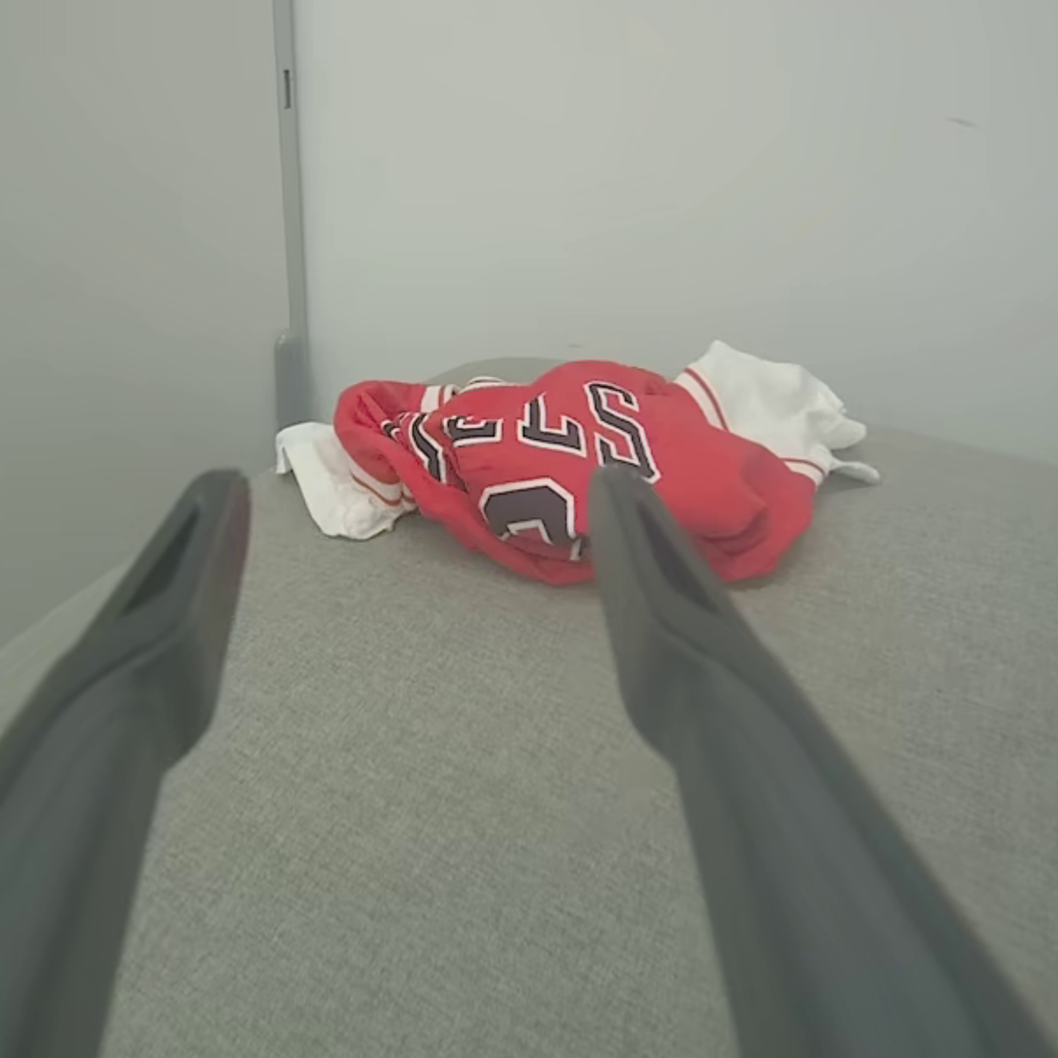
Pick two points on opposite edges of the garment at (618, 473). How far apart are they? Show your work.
Actual span: about 26.0 cm
Opposite edges: (308, 507), (831, 450)
Span in pixels = sqrt((831 - 308)^2 + (507 - 450)^2) = 526 px
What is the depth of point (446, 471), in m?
0.355
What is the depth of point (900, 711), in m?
0.287
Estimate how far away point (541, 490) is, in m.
0.328
